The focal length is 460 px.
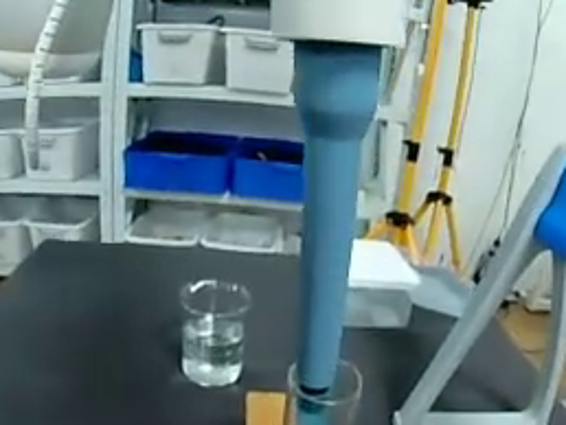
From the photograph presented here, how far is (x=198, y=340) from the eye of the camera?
392 mm

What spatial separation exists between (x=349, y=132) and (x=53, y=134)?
1933 millimetres

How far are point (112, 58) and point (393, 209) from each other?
126.6 centimetres

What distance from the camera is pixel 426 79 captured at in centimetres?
163.1

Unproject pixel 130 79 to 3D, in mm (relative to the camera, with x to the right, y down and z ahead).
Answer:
(-601, -555, 1758)

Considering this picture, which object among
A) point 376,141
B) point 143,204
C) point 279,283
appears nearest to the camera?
point 279,283

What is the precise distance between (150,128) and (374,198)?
115.6 centimetres

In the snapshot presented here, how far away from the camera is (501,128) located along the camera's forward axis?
7.593ft

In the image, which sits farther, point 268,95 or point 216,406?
point 268,95

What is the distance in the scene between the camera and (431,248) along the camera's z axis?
2.079 m

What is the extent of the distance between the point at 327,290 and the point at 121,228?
191.6cm

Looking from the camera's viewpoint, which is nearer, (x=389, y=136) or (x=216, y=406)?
(x=216, y=406)

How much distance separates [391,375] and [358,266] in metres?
0.148

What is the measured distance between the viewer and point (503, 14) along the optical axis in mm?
2139

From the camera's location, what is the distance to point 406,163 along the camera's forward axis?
1747mm

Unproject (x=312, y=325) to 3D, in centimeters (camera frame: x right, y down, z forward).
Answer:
(0.7, 2.6, 10.7)

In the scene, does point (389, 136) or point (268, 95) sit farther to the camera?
point (389, 136)

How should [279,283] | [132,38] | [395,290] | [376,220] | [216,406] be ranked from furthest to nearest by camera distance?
[376,220] → [132,38] → [279,283] → [395,290] → [216,406]

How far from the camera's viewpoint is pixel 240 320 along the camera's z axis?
1.313 ft

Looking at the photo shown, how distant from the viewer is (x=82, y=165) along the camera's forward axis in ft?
6.162

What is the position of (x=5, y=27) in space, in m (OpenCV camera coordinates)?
(-0.187, -0.139, 0.264)

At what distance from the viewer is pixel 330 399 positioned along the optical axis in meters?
0.114

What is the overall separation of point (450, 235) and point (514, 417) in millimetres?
1772
